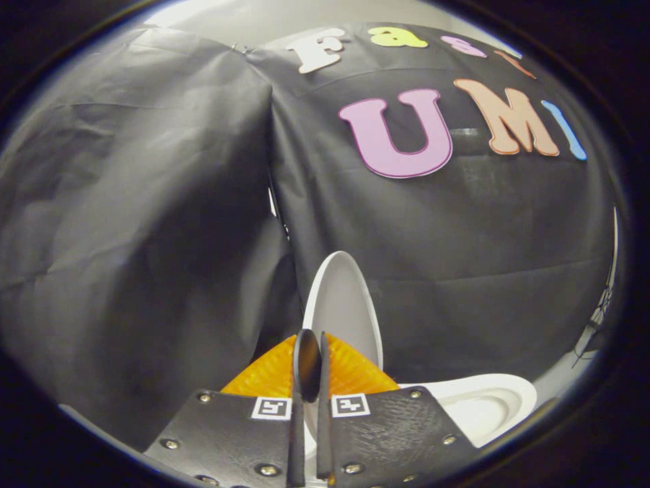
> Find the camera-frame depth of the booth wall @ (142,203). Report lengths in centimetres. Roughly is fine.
about 26 centimetres
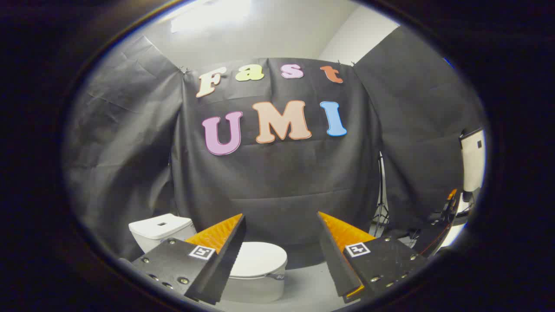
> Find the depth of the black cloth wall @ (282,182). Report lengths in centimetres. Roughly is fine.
about 86 centimetres
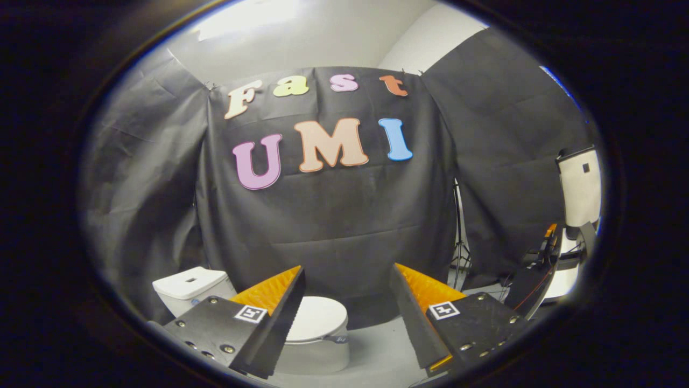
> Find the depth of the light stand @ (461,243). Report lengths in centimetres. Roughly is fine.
about 92 centimetres
